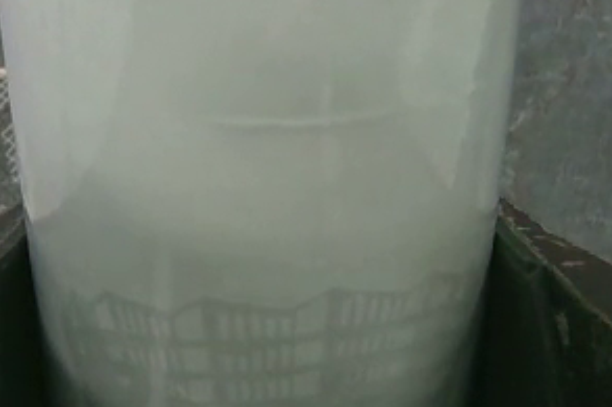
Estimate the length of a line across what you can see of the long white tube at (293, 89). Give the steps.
True size ≈ 5.8 cm
Edge pixels: (11, 89), (508, 89)
Size in pixels = 508 - 11 = 497 px
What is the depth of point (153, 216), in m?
0.090
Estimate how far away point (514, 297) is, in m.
0.101
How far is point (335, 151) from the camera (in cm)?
8.7
